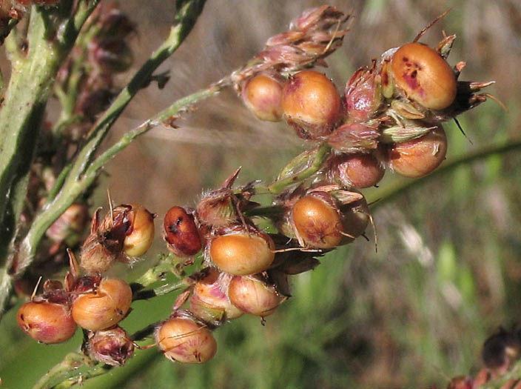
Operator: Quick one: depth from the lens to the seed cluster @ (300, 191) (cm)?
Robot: 6.8 centimeters
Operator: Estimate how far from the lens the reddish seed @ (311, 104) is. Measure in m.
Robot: 0.065 meters
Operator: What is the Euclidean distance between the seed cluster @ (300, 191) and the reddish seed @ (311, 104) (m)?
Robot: 0.006 meters
